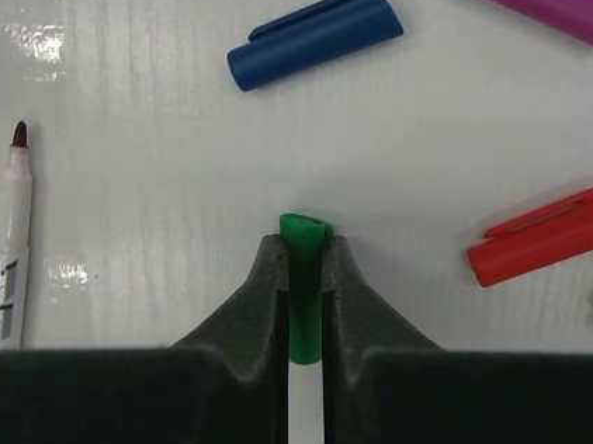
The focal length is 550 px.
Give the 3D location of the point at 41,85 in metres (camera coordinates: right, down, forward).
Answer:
(-0.067, -0.036, 0.145)

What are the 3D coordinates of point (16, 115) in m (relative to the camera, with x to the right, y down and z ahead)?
(-0.075, -0.029, 0.148)

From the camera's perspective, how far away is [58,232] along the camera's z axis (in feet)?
0.515

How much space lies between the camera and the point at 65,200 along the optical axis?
0.505 ft

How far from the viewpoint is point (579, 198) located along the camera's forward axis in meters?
0.137

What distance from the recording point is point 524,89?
13.3 centimetres

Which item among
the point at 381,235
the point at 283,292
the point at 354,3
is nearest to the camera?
the point at 283,292

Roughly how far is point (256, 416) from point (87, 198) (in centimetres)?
11.7

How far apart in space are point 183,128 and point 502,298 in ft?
0.320

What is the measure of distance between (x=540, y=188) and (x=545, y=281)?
0.026 metres

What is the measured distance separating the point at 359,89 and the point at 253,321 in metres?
0.072

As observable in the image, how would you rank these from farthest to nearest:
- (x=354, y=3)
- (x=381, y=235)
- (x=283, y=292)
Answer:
(x=381, y=235) → (x=354, y=3) → (x=283, y=292)

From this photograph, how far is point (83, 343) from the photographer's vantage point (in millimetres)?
167

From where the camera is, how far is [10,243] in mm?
153

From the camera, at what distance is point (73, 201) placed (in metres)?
0.154

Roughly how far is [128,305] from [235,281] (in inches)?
1.29

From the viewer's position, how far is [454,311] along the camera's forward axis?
0.153 m

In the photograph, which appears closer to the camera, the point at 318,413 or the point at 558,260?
the point at 558,260

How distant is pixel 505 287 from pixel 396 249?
0.031 m

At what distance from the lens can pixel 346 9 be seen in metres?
0.125

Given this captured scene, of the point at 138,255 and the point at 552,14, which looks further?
the point at 138,255

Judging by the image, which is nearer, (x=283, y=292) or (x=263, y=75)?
(x=283, y=292)

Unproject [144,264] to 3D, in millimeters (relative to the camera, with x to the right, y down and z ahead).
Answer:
(-43, 12, 158)
